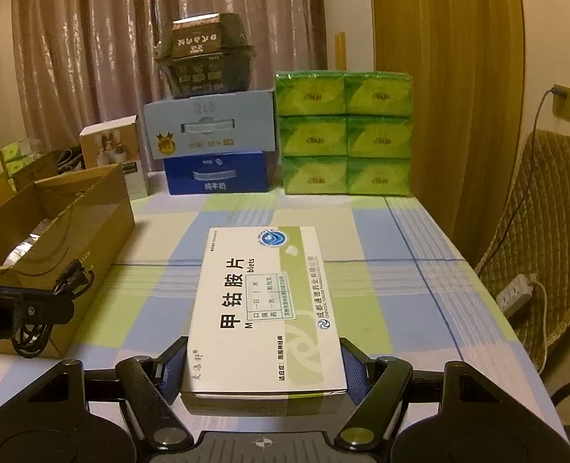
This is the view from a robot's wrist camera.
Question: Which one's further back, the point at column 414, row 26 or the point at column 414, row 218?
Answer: The point at column 414, row 26

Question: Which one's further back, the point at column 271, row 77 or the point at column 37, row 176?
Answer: The point at column 271, row 77

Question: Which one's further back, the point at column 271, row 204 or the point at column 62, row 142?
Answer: The point at column 62, row 142

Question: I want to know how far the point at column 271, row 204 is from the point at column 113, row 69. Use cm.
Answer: 144.0 centimeters

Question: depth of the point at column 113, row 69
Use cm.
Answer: 139.1 centimeters

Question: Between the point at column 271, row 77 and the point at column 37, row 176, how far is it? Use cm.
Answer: 121.0 centimeters

